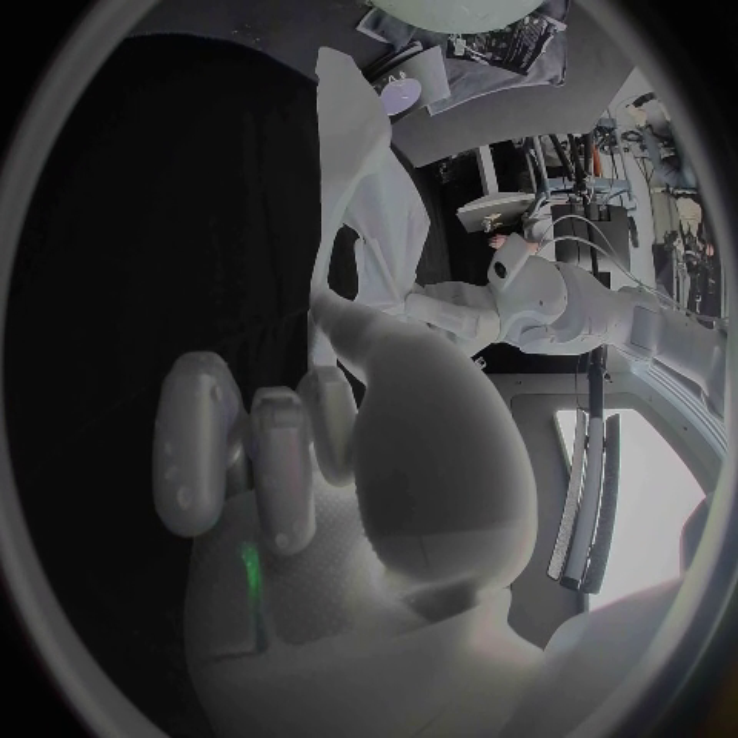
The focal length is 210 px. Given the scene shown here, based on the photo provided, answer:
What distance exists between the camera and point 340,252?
0.722 meters

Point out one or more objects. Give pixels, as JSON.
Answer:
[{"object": "mask", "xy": [369, 199]}]
